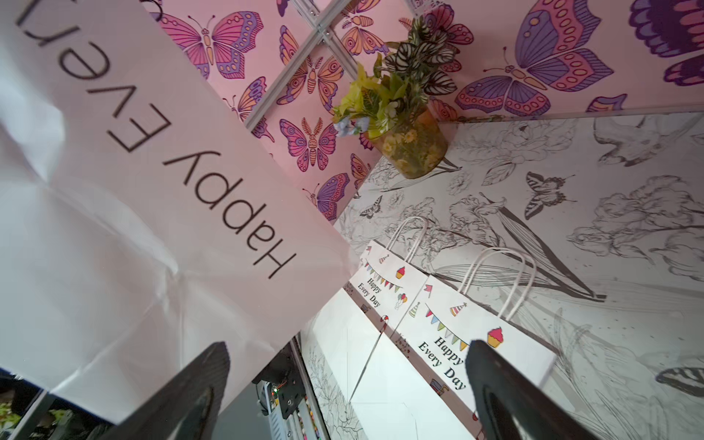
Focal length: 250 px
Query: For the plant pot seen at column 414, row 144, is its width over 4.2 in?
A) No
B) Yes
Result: B
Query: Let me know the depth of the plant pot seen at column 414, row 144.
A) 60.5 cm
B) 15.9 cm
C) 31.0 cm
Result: A
